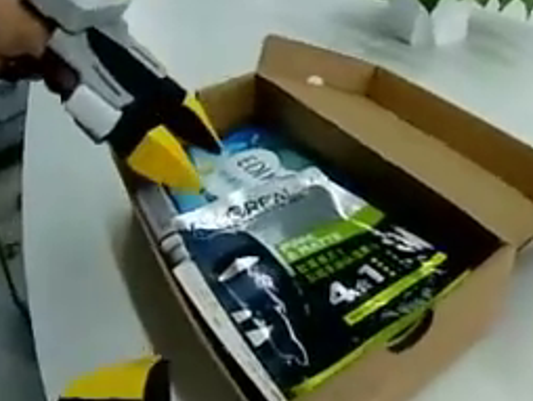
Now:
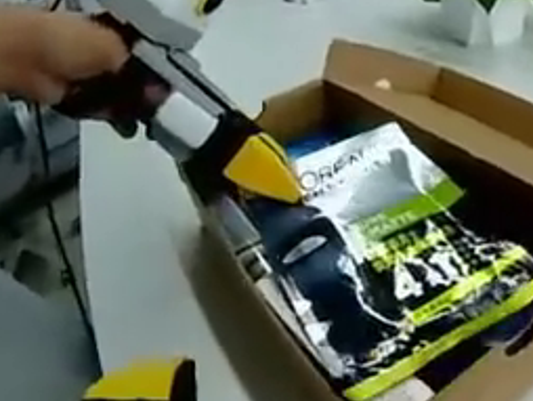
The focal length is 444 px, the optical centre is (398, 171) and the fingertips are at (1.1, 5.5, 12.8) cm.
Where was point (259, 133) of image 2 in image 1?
[158, 126]
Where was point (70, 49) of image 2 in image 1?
out of view
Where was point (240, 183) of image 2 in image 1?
[143, 173]
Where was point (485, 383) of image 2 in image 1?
[377, 377]
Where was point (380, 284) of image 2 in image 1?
[294, 277]
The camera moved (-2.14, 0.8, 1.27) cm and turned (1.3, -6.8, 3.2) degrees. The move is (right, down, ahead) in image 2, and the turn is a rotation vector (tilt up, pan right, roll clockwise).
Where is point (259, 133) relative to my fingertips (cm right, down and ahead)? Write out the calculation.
In image 1: (158, 126)
Lens distortion: too large to triangulate
Estimated depth ≈ 25.8 cm
Right of the camera ≈ -8.4 cm
Down from the camera ≈ -2.3 cm
Offset = (right, down, depth) - fingertips = (-8.4, -2.3, 25.8) - (1.1, 5.5, 12.8) = (-9.5, -7.8, 13.0) cm
Is that point where the fingertips would close? no
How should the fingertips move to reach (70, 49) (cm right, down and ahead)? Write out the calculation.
In image 1: out of view, so can't triangulate
Estimated depth ≈ 20.7 cm
Right of the camera ≈ -19.9 cm
Down from the camera ≈ -7.4 cm
Offset = (right, down, depth) - fingertips = (-19.9, -7.4, 20.7) - (1.1, 5.5, 12.8) = (-21.0, -12.9, 7.9) cm
Is that point where the fingertips would close? no
